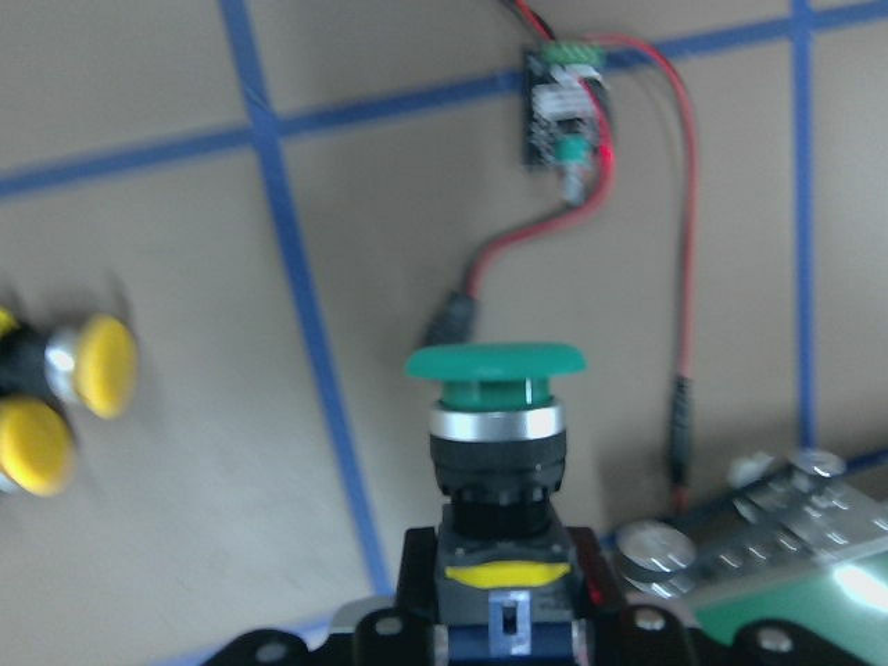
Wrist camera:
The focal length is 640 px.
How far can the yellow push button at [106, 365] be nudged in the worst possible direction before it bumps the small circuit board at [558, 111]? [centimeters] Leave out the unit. 19.2
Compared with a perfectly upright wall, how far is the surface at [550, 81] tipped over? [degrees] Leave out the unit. 89
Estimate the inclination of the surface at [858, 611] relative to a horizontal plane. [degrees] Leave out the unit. 2
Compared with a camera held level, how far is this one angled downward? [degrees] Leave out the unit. 69
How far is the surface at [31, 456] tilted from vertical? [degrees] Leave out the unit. 15
